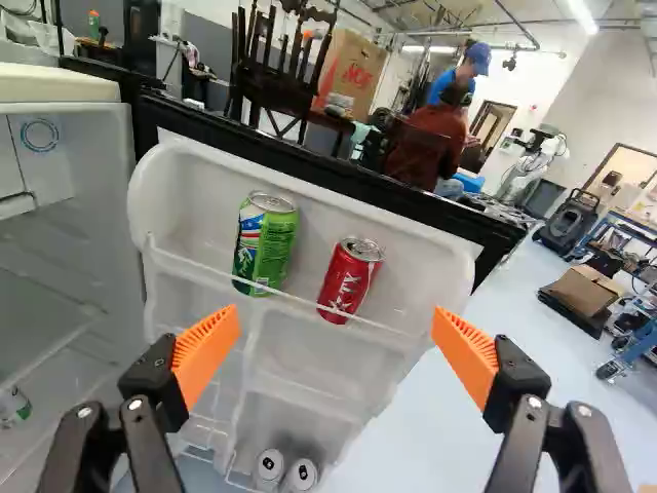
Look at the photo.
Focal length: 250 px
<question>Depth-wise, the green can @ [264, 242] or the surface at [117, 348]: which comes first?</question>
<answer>green can @ [264, 242]</answer>
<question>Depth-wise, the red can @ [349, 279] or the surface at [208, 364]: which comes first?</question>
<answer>surface at [208, 364]</answer>
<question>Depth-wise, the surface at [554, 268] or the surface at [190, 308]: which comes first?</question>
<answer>surface at [190, 308]</answer>
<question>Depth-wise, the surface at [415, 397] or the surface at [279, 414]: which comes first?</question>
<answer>surface at [279, 414]</answer>
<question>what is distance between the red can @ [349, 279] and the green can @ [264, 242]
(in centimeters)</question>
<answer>9.8</answer>
